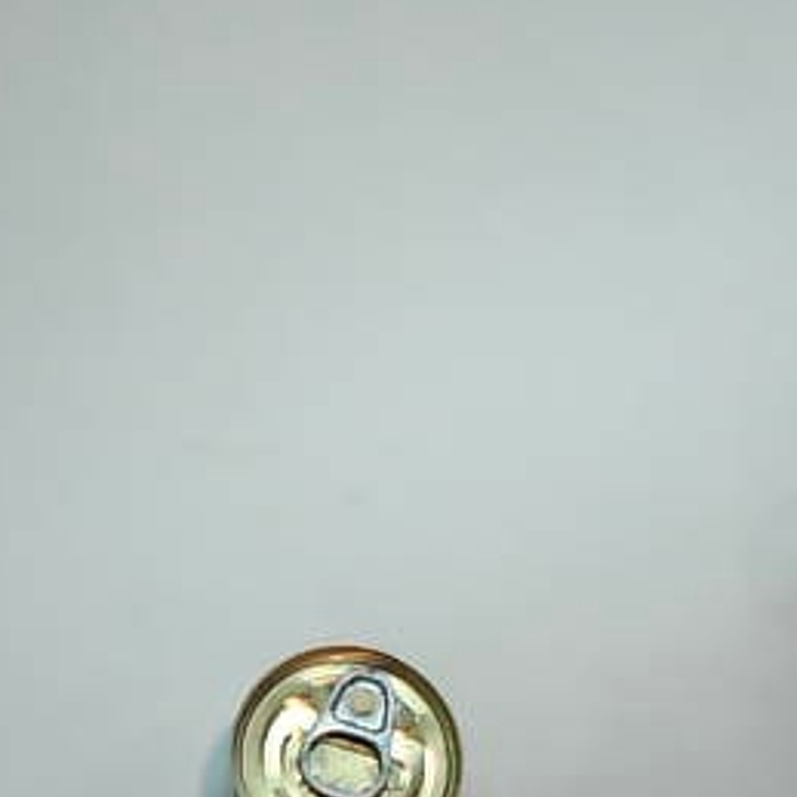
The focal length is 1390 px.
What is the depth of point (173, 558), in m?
0.397
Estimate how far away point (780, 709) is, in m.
0.392
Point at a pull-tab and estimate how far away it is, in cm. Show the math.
Pixel: (349, 743)
Endpoints: (308, 733), (387, 741)
Span in the image = sqrt((387 - 308)**2 + (741 - 733)**2) = 79 px
Real span ~ 1.9 cm
Distance from the camera = focal length * real span / span in the image = 1390 * 1.9 / 79 = 33.4 cm
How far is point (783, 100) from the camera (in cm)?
55.7
